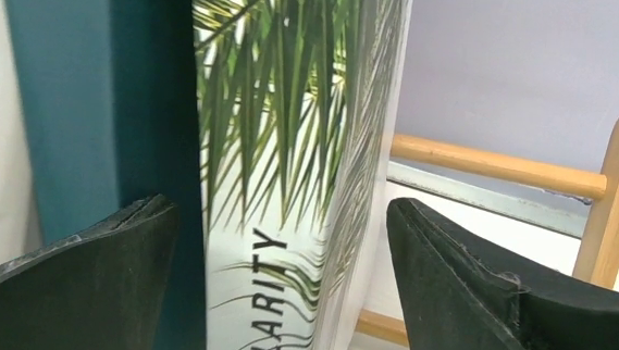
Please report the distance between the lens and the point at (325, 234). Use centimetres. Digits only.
12.8
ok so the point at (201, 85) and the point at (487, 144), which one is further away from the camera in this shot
point at (487, 144)
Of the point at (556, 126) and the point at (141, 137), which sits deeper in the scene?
point at (556, 126)
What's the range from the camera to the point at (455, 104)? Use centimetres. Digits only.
37.8
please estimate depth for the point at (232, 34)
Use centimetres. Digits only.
10.5
